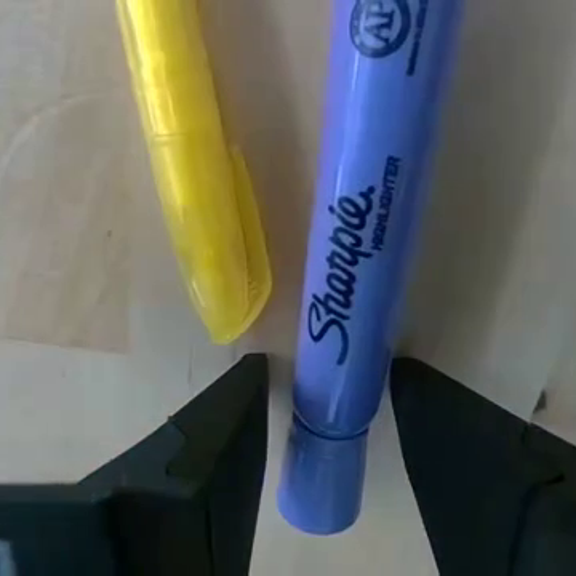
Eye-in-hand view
In a mirror-image copy of this picture, where would the blue marker at (351,274) be relative to the yellow marker at (192,160): left or right? Answer: left
If the blue marker at (351,274) slides right in the image, does the sideways gap between it and the yellow marker at (192,160) get smaller? Answer: no
